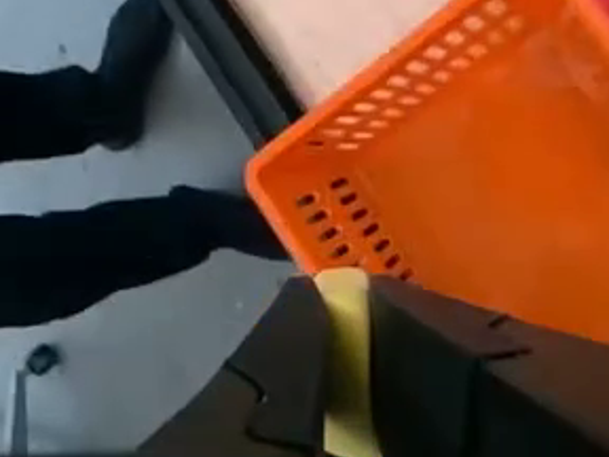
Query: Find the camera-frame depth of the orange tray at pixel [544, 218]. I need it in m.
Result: 0.244 m
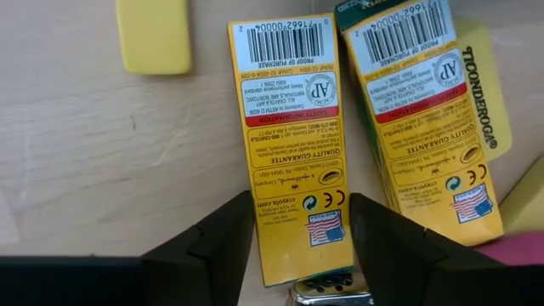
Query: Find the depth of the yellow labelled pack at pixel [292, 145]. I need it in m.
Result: 0.092 m
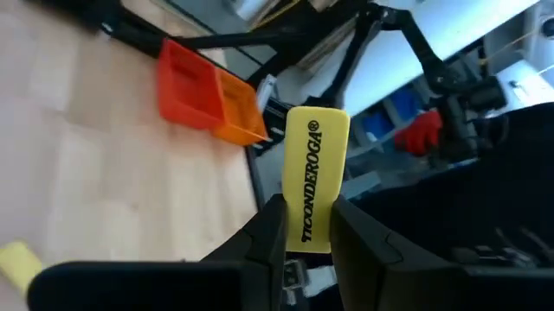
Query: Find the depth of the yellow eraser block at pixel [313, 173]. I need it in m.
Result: 0.097 m
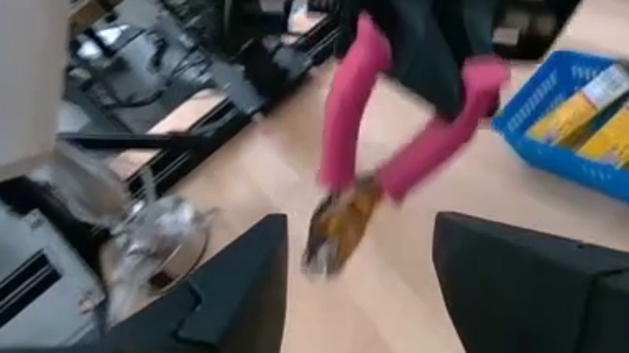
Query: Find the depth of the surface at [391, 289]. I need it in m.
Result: 0.508 m
